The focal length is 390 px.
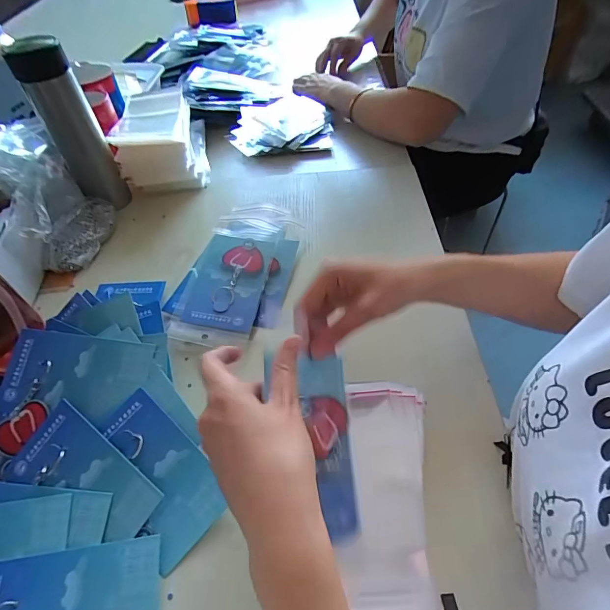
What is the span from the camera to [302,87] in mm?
916

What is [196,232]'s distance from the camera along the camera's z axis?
1.899ft

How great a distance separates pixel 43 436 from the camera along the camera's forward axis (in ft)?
1.16

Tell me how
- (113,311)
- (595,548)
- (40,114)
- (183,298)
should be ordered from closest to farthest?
(595,548), (113,311), (183,298), (40,114)

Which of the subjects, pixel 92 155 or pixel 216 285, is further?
pixel 92 155

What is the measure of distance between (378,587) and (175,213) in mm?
551

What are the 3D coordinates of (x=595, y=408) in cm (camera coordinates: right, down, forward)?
(16.3, 5.8, 22.0)

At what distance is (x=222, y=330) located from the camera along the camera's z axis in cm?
43.6

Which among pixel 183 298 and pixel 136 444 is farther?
pixel 183 298

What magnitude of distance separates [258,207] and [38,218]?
0.934 feet

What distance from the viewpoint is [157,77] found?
3.230 feet

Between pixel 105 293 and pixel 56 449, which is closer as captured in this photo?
pixel 56 449

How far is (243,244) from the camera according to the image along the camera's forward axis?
504mm

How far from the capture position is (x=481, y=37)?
2.012 ft

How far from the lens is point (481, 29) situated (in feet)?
1.99

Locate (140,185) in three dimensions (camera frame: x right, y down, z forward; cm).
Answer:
(-26.6, -19.3, 63.6)

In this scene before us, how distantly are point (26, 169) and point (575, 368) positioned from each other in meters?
0.67

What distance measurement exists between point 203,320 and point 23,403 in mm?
182

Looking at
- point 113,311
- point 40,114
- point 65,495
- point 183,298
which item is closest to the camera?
point 65,495

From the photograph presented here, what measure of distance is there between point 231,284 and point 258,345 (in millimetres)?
84

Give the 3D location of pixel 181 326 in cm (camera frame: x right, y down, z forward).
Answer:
(-13.7, 2.4, 43.8)

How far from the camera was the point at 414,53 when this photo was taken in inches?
33.92

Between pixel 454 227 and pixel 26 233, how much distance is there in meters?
1.05
